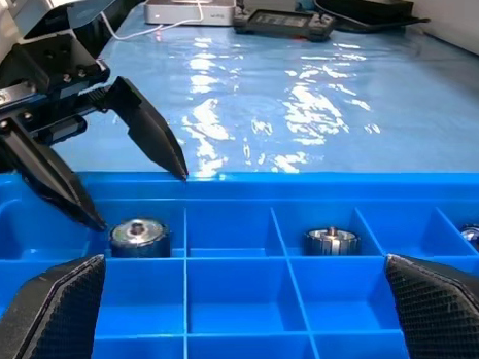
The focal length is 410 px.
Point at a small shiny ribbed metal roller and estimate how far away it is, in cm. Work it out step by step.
Pixel: (332, 240)
Edges: (305, 241), (358, 240)
Apparent size = √((358 − 305)² + (241 − 240)²) = 53 px
Actual size ≈ 3.1 cm
Distance from the camera = focal length × actual size / apparent size = 410 × 3.1 / 53 = 24.0 cm
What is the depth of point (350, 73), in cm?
62.0
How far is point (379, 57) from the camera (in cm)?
70.7
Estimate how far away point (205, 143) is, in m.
0.407
